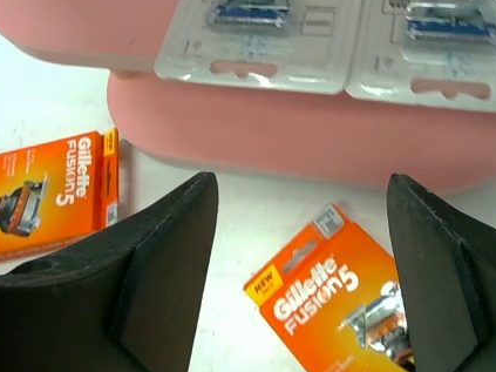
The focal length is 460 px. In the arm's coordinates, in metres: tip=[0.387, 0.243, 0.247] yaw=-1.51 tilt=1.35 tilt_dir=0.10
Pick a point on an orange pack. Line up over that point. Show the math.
Orange pack: pixel (326, 292)
Spot straight below the gripper: (350, 279)
Gap right in the image ≈ -0.018 m
Gap up in the image ≈ -0.009 m
Image right, in the arm's axes = (cos(yaw), sin(yaw)) = (cos(-1.51), sin(-1.51)) = (0.061, -0.998)
Image up, in the arm's axes = (-sin(yaw), cos(yaw)) = (0.998, 0.061)
Move = gap right × image right + gap up × image up = -0.018 × (0.061, -0.998) + (-0.009) × (0.998, 0.061) = (-0.010, 0.017) m
Target = tip + move = (0.387, 0.243) + (-0.010, 0.017) = (0.377, 0.260) m
Length of the move = √((-0.010)² + 0.017²) = 0.01972 m
Lined up before the move (within 0.02 m)? 0.01972 < 0.02, so yes
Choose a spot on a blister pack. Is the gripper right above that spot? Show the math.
Blister pack: pixel (464, 31)
Spot straight below the gripper: (350, 279)
Gap right in the image ≈ 0.072 m
Gap up in the image ≈ 0.085 m
Image right, in the arm's axes = (cos(yaw), sin(yaw)) = (cos(-1.51), sin(-1.51)) = (0.061, -0.998)
Image up, in the arm's axes = (-sin(yaw), cos(yaw)) = (0.998, 0.061)
Move = gap right × image right + gap up × image up = 0.072 × (0.061, -0.998) + 0.085 × (0.998, 0.061) = (0.089, -0.067) m
Target = tip + move = (0.387, 0.243) + (0.089, -0.067) = (0.476, 0.176) m
Length of the move = √(0.089² + (-0.067)²) = 0.111 m
Lined up (within 0.02 m)? 0.111 ≥ 0.02, so no
